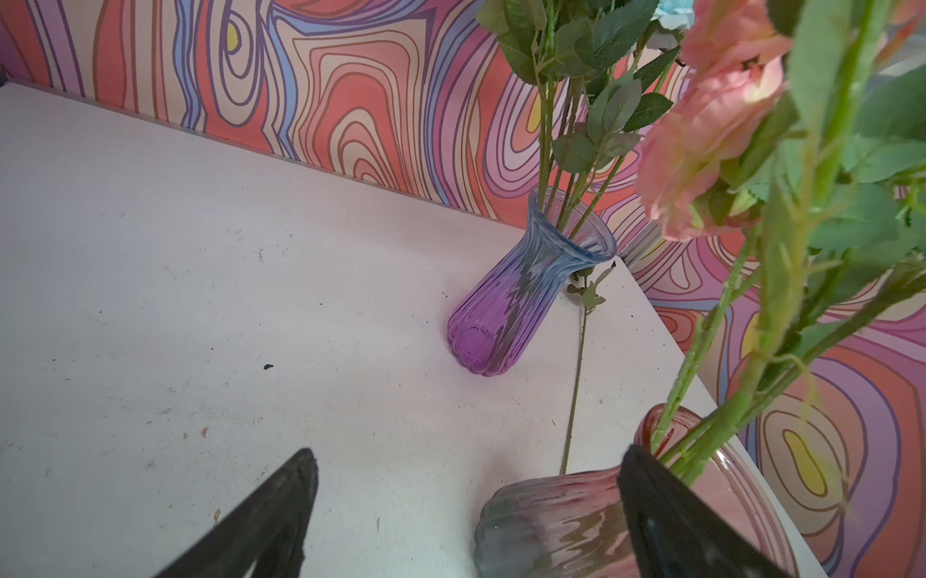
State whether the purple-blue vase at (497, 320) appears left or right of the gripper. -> Right
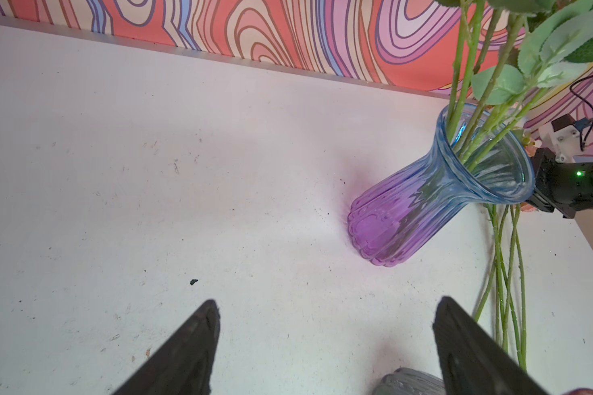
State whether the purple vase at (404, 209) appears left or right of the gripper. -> Right
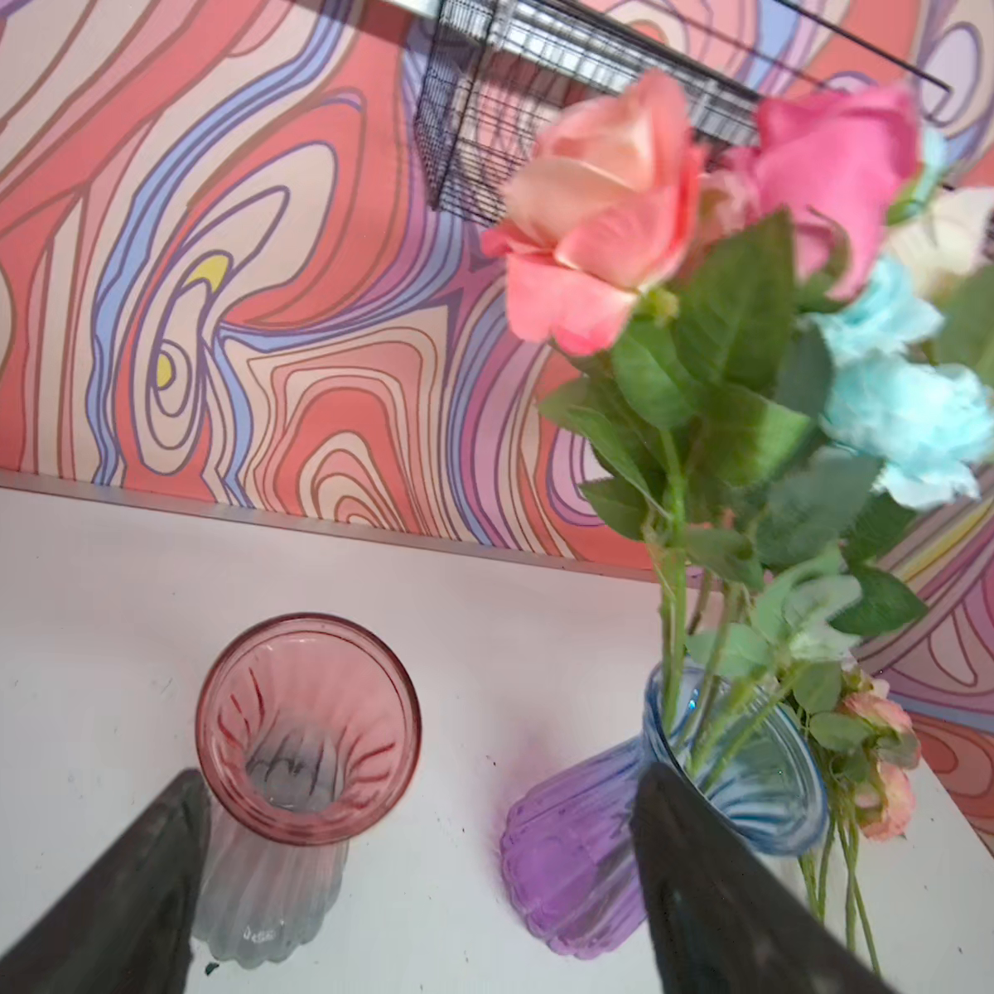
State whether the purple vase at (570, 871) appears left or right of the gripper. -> Right
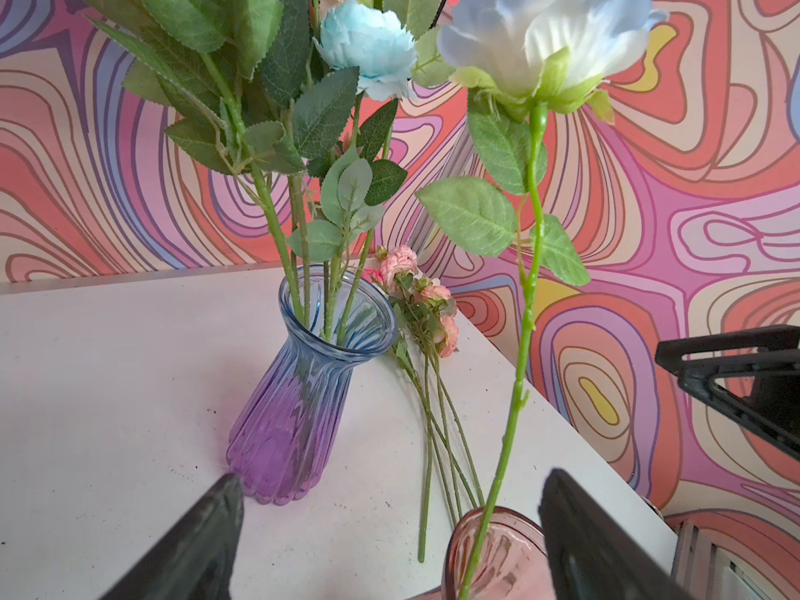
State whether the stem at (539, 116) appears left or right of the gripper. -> Right
